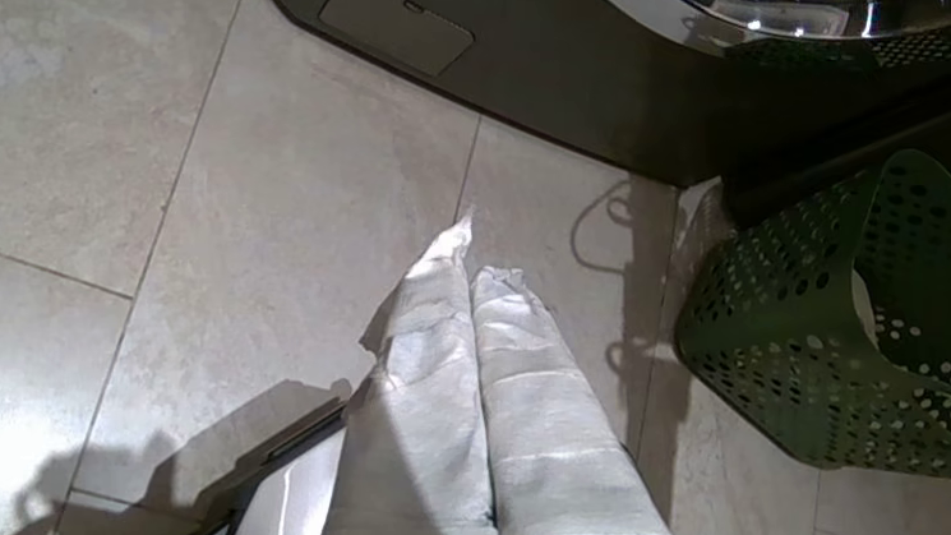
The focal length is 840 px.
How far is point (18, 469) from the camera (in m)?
0.84
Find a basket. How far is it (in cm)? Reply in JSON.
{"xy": [932, 401], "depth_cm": 91.8}
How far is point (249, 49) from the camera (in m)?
1.01
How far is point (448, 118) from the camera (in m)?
1.10
